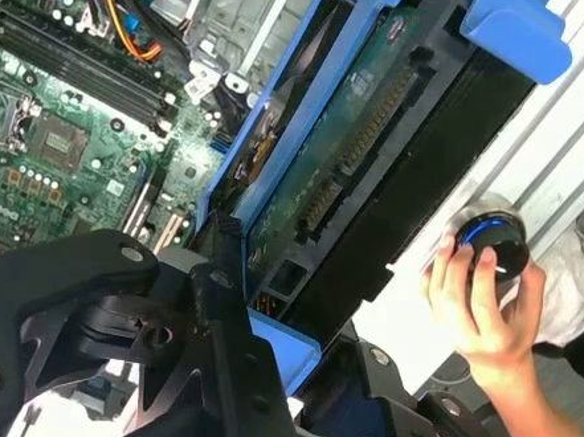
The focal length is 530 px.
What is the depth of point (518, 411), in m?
0.578
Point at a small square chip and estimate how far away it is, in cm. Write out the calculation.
Pixel: (60, 142)
Endpoints: (34, 131), (81, 154)
Size in pixels = √((81 − 34)² + (154 − 131)²) = 52 px
Physical size ≈ 4.1 cm
Depth = focal length × physical size ÷ size in pixels = 530 × 4.1 ÷ 52 = 41.8 cm
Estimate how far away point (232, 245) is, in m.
0.136
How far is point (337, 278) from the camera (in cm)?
12.3
